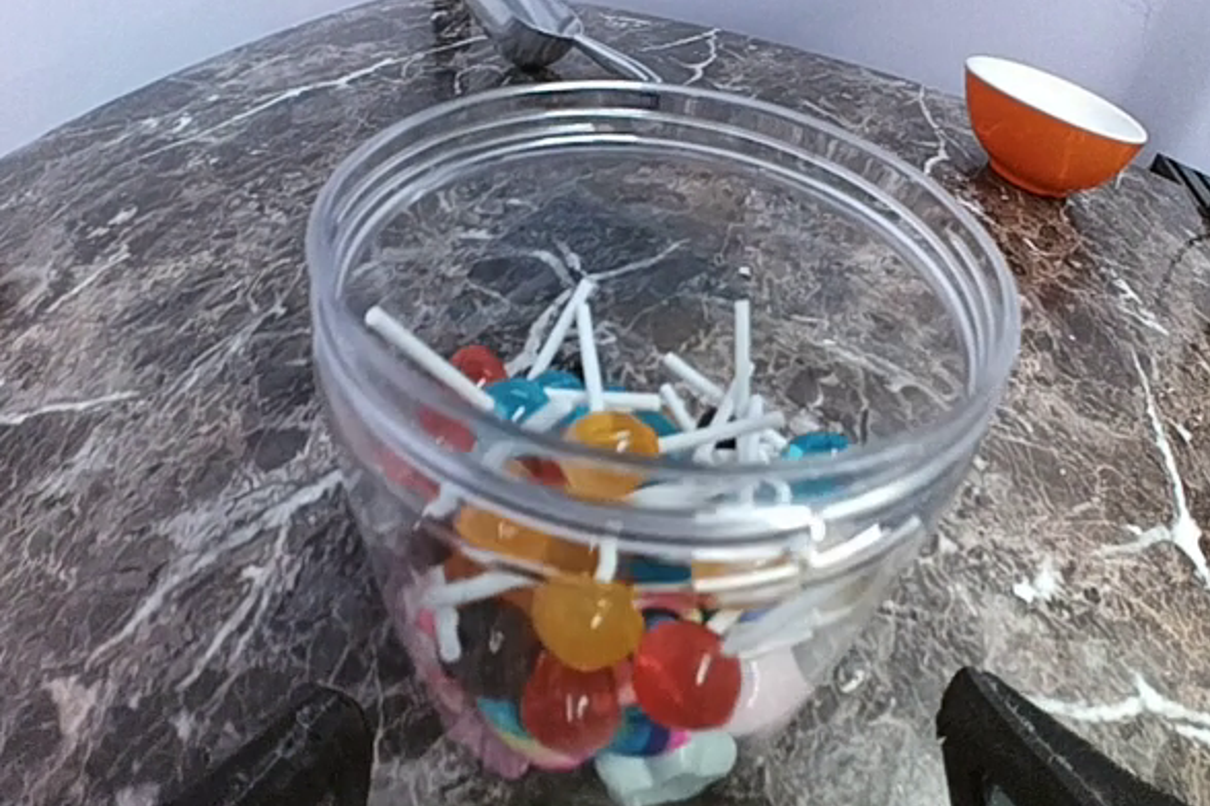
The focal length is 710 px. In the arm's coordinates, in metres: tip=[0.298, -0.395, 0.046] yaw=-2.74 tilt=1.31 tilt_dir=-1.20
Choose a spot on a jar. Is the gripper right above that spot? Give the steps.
Jar: at (632, 677)
Going straight down, the gripper lands at: (658, 731)
Gap right in the image ≈ -0.005 m
Gap up in the image ≈ 0.001 m
Image right, in the arm's axes = (cos(yaw), sin(yaw)) = (cos(-2.74), sin(-2.74)) = (-0.920, -0.391)
Image up, in the arm's axes = (-sin(yaw), cos(yaw)) = (0.391, -0.920)
Move = gap right × image right + gap up × image up = -0.005 × (-0.920, -0.391) + 0.001 × (0.391, -0.920) = (0.005, 0.001) m
Goal = tip + move = (0.298, -0.395) + (0.005, 0.001) = (0.303, -0.394) m
Distance to move = √(0.005² + 0.001²) = 0.005 m
Lined up (within 0.02 m)? 0.005 < 0.02, so yes
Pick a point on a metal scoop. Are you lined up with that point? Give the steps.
Metal scoop: at (531, 29)
Going straight down, the gripper lands at: (658, 731)
Gap right in the image ≈ -0.065 m
Gap up in the image ≈ 0.371 m
Image right, in the arm's axes = (cos(yaw), sin(yaw)) = (cos(-2.74), sin(-2.74)) = (-0.920, -0.391)
Image up, in the arm's axes = (-sin(yaw), cos(yaw)) = (0.391, -0.920)
Move = gap right × image right + gap up × image up = -0.065 × (-0.920, -0.391) + 0.371 × (0.391, -0.920) = (0.205, -0.316) m
Goal = tip + move = (0.298, -0.395) + (0.205, -0.316) = (0.503, -0.711) m
Distance to move = √(0.205² + (-0.316)²) = 0.377 m
Lined up (within 0.02 m)? 0.377 ≥ 0.02, so no
